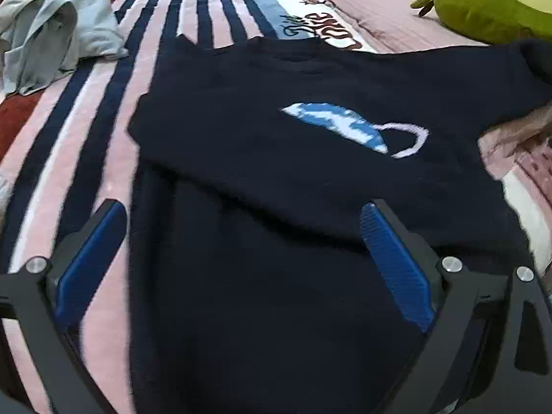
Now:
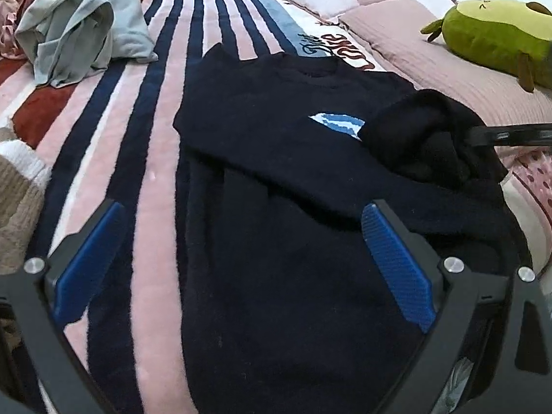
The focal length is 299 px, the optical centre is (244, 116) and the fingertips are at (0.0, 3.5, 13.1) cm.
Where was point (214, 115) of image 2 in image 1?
[175, 116]
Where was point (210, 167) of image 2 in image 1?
[164, 176]
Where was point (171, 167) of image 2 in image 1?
[129, 175]
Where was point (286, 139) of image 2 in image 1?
[255, 137]
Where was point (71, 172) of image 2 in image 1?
[30, 187]
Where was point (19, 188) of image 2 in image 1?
out of view
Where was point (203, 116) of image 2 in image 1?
[161, 118]
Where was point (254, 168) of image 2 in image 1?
[214, 175]
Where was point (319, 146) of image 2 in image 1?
[291, 143]
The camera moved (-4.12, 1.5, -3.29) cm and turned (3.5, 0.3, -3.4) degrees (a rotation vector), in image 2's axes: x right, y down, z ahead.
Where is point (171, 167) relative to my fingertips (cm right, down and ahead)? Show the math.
In image 1: (129, 175)
Lens distortion: too large to triangulate
Depth by eye ~ 29.5 cm
Right of the camera ~ -7.4 cm
Down from the camera ~ 5.1 cm
From the fingertips = (right, down, depth) - fingertips = (-7.4, 5.1, 29.5) - (0.0, 3.5, 13.1) = (-7.4, 1.6, 16.4) cm
Would the fingertips close on that exact spot? no
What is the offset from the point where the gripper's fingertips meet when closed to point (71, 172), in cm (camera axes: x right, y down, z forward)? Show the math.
In image 1: (30, 187)
Lens distortion: too large to triangulate
Depth by eye ~ 26.0 cm
Right of the camera ~ -17.4 cm
Down from the camera ~ 5.7 cm
From the fingertips = (right, down, depth) - fingertips = (-17.4, 5.7, 26.0) - (0.0, 3.5, 13.1) = (-17.4, 2.2, 12.9) cm
Would the fingertips close on that exact spot? no
